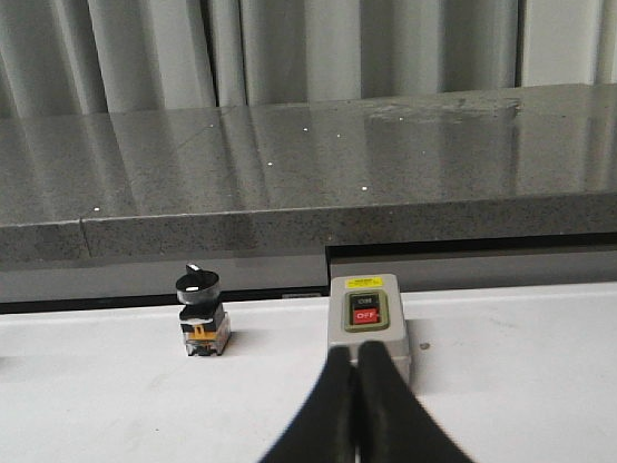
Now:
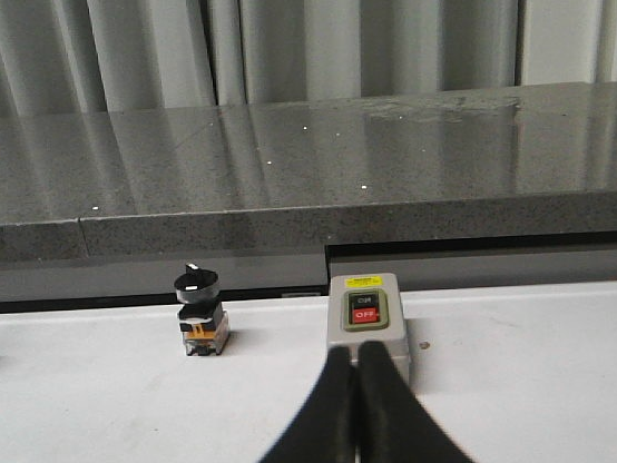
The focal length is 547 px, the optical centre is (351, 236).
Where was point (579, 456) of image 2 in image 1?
[579, 457]
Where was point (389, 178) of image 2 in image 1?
[389, 179]
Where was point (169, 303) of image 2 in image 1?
[170, 303]
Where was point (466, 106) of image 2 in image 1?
[466, 107]
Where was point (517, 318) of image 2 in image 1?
[517, 319]
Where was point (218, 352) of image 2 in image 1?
[219, 352]
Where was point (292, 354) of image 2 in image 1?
[293, 355]
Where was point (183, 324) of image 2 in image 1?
[184, 325]
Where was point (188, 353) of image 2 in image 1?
[189, 353]
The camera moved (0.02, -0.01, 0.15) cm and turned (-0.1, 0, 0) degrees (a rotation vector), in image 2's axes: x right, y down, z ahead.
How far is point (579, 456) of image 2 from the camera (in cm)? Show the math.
Same point in image 1: (579, 457)
Lens distortion: small
With the camera's turn undone = (579, 457) rotated by (0.1, 0, 0) degrees = (579, 456)
Shift in x = 579 - 579 = 0 px, too small to triangulate
Depth ≈ 34.0 cm
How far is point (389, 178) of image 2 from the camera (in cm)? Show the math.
Same point in image 1: (389, 179)
Lens distortion: small
With the camera's turn undone = (389, 179) rotated by (0.1, 0, 0) degrees = (389, 178)
Shift in x = 389 - 389 = 0 px, too small to triangulate
Depth ≈ 57.6 cm
